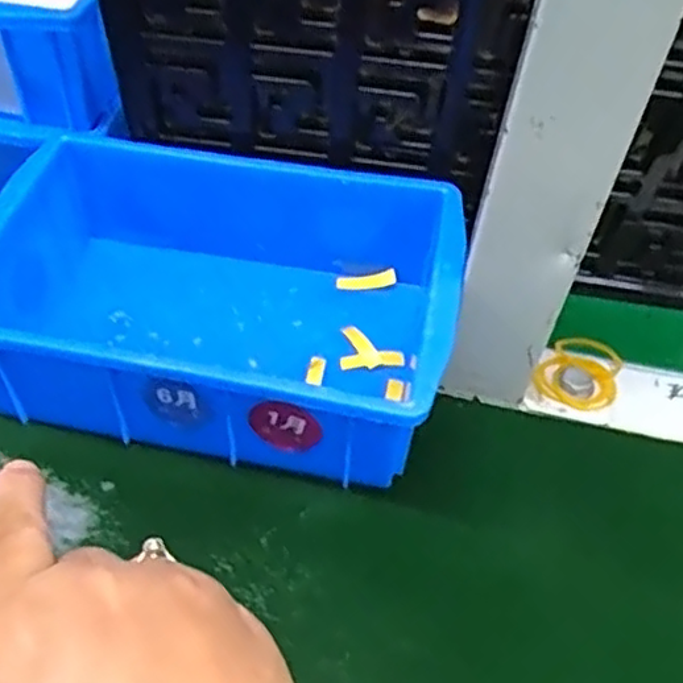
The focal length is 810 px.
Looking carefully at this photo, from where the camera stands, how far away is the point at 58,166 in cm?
37.3

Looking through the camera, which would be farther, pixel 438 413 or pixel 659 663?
pixel 438 413

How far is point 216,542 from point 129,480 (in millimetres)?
49

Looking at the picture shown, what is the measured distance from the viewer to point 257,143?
382 millimetres

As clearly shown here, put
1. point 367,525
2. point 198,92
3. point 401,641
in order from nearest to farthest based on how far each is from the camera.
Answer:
point 401,641
point 367,525
point 198,92

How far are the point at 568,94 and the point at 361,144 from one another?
0.13 meters

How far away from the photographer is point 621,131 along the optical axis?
27.0cm

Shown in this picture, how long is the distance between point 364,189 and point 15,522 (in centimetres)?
22.5

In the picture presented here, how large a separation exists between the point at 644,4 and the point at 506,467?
19.5cm

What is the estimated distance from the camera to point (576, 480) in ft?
1.18

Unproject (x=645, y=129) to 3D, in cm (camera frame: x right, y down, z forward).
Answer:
(12.6, -8.8, 35.3)

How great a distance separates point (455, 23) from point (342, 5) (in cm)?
4.5

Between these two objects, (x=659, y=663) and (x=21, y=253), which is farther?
(x=21, y=253)

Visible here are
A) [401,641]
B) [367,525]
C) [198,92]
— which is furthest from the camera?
[198,92]

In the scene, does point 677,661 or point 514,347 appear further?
point 514,347

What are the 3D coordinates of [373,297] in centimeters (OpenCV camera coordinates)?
(1.5, -2.1, 40.2)

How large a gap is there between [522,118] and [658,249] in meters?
0.16

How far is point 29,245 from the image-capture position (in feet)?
1.18

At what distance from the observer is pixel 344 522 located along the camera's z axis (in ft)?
1.08

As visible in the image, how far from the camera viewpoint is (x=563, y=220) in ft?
0.98

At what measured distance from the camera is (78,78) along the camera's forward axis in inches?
14.49

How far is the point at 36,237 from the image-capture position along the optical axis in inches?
14.42

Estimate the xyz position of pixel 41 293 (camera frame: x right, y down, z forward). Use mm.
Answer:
(-138, -22, 365)
